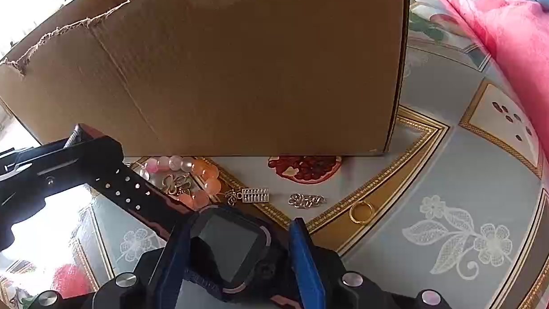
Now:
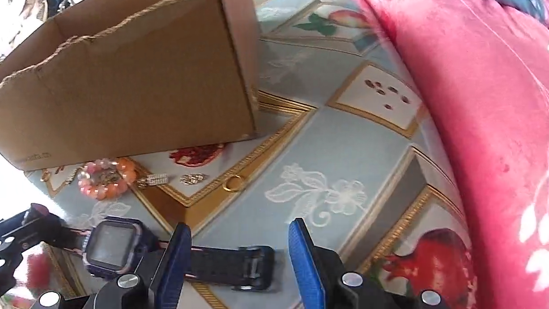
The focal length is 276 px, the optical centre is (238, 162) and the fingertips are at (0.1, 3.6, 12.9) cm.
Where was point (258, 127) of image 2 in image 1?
[391, 140]
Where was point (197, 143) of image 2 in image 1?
[307, 151]
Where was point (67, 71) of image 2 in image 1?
[143, 28]
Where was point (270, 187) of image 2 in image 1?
[409, 224]
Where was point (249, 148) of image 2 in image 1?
[377, 168]
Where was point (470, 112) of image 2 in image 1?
out of view
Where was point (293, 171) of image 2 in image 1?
[434, 205]
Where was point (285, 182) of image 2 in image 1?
[426, 219]
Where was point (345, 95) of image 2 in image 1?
[476, 116]
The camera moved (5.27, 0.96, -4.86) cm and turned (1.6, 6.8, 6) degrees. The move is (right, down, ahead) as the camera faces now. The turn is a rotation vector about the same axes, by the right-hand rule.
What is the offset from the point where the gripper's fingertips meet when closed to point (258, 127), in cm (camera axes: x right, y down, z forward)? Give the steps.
Match in image 1: (391, 140)
Lens distortion: too large to triangulate
Estimated depth ≈ 20.7 cm
Right of the camera = (x − centre x) × depth / focal length = (258 − 238) × 20.7 / 276 = 1.5 cm
Down from the camera = (y − centre y) × depth / focal length = (127 − 162) × 20.7 / 276 = -2.6 cm
From the fingertips = (right, down, depth) − fingertips = (1.5, -2.6, 20.7) − (0.1, 3.6, 12.9) = (1.4, -6.2, 7.8) cm
Between the fingers? no
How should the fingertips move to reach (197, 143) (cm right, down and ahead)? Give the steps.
Match in image 1: (307, 151)
Lens distortion: small
With the camera's turn undone = (307, 151) rotated by (-1.6, -6.8, -6) degrees = (272, 154)
Shift in x = 272 − 197 = 75 px
Pixels from centre = 272 − 238 = 34 px
Depth = (focal length × move right − pixels from centre × move ahead) / shift = (276 × 5.27 − 34 × (-4.86)) / 75 = (1454.52 − (-165.24)) / 75 = 1619.76 / 75 = 21.6 cm
Right of the camera = (x − centre x) × depth / focal length = (197 − 238) × 21.6 / 276 = -3.2 cm
Down from the camera = (y − centre y) × depth / focal length = (143 − 162) × 21.6 / 276 = -1.5 cm
From the fingertips = (right, down, depth) − fingertips = (-3.2, -1.5, 21.6) − (0.1, 3.6, 12.9) = (-3.3, -5.1, 8.7) cm
Between the fingers? no
